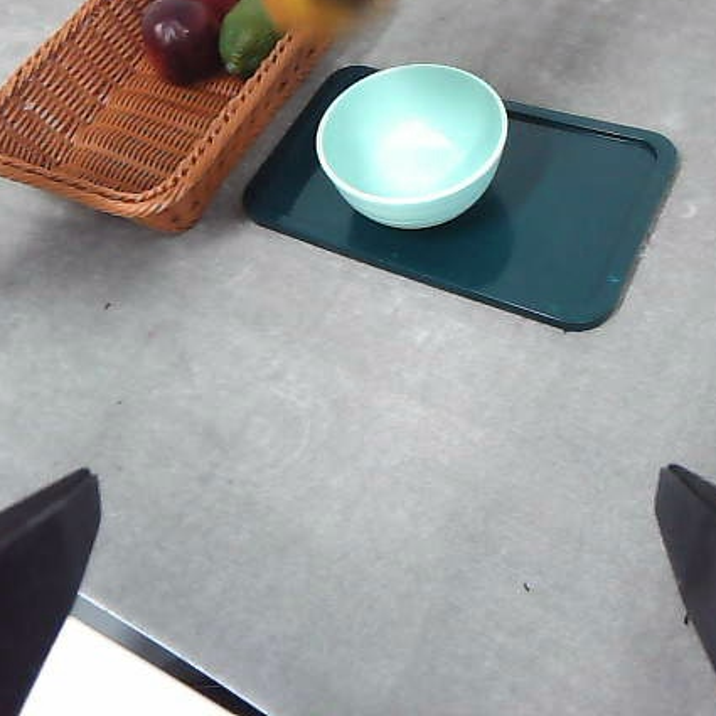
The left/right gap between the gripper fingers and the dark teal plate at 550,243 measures 10.9 cm right.
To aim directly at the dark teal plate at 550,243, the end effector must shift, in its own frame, down.
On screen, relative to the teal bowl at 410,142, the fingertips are lower.
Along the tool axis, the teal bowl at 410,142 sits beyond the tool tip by 42.3 cm.
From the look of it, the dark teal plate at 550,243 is 48.1 cm from the camera.
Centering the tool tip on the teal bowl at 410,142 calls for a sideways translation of 2.2 cm right.
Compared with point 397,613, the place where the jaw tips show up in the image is higher.
